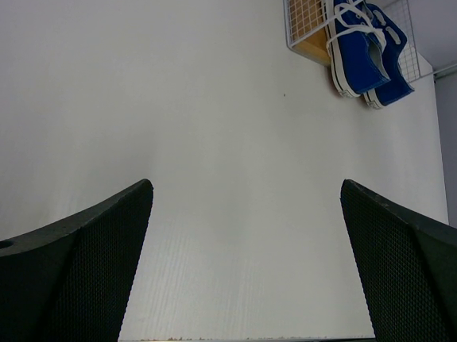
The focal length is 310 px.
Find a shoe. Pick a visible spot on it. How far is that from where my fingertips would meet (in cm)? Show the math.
Where the fingertips would meet: at (245, 191), depth ≈ 14.9 cm
Shoe: at (355, 44), depth ≈ 50.7 cm
Ahead = object depth - fingertip depth = 50.7 - 14.9 = 35.8 cm
Right of the fingertips ≈ 17.1 cm
Down from the fingertips ≈ -19.5 cm
Distance = √(ahead² + right² + down²) = √(35.8² + 17.1² + (-19.5)²) = 44.2 cm
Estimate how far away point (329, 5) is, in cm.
53.4
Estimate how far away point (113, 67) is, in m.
0.31
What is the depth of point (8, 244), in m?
0.08
